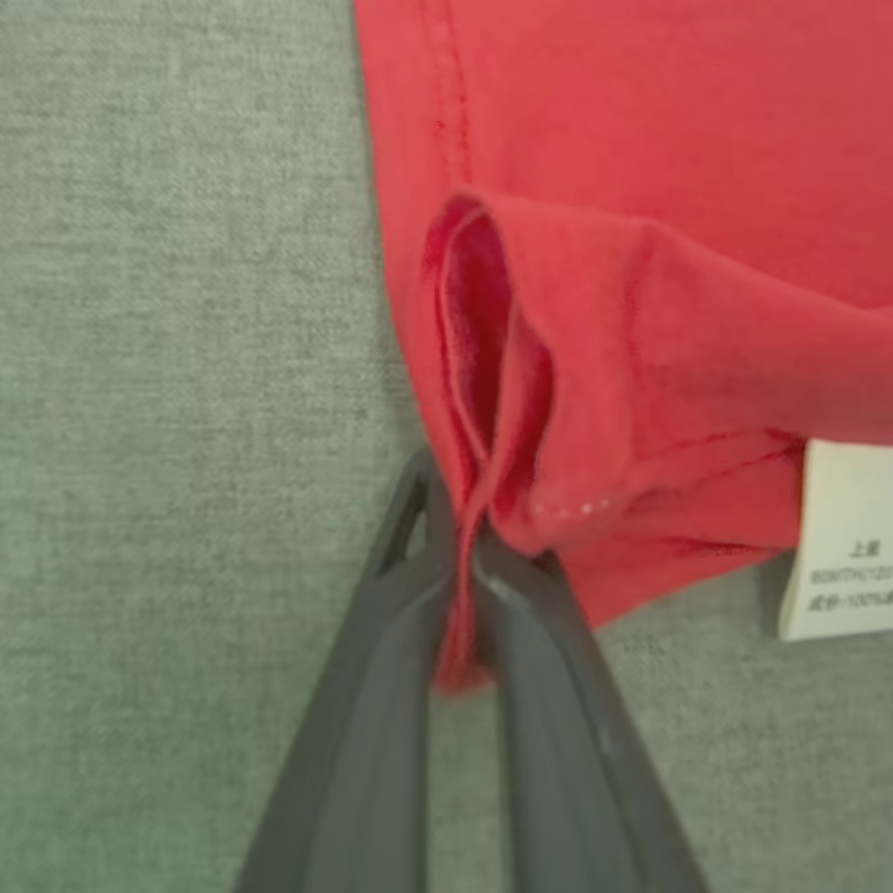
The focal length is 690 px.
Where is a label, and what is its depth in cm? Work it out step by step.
Pixel: (862, 530)
Opposite edges: (853, 634), (883, 446)
Apparent size = sqrt((883 - 853)^2 + (634 - 446)^2) = 190 px
Actual size ≈ 3.0 cm
Depth = focal length * actual size / apparent size = 690 * 3.0 / 190 = 10.9 cm
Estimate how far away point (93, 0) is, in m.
0.115
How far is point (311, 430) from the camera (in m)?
0.103
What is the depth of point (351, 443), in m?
0.103
